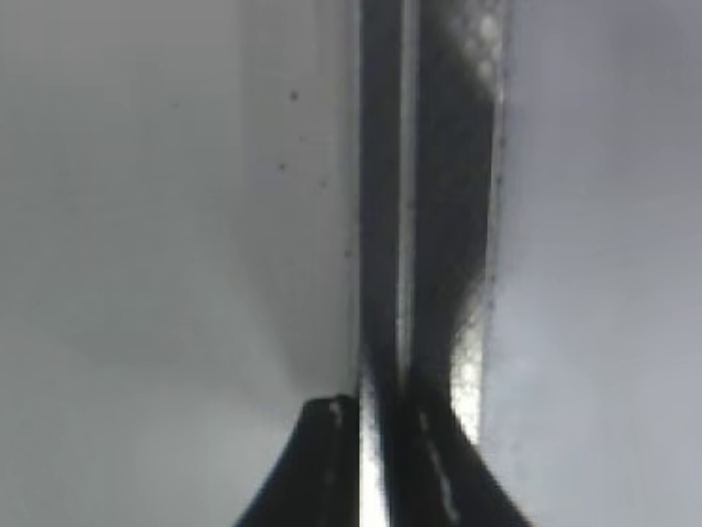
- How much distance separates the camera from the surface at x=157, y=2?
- About 4 in
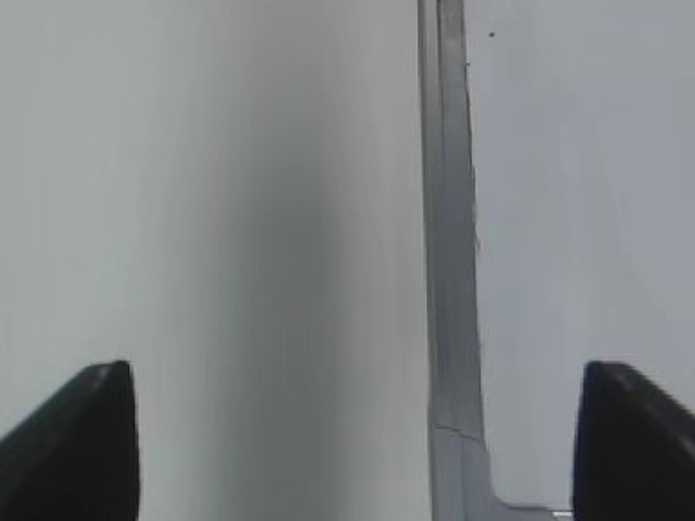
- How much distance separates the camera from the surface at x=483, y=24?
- About 14 in
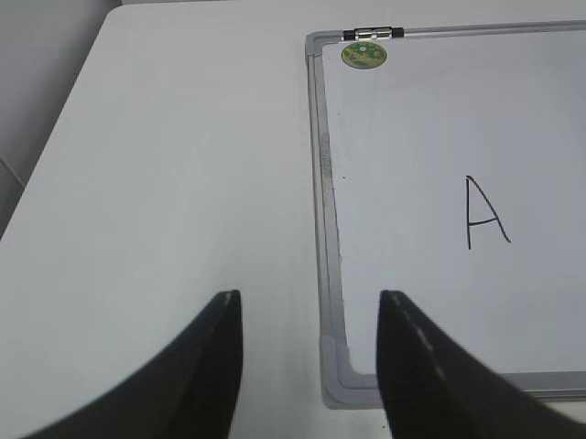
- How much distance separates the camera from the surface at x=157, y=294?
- About 15 in
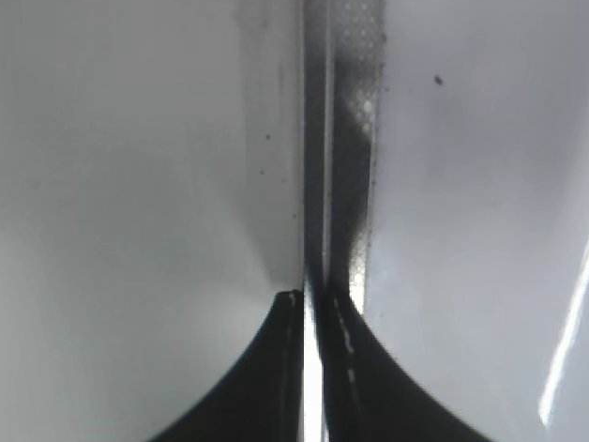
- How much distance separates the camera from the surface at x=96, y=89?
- About 4 in
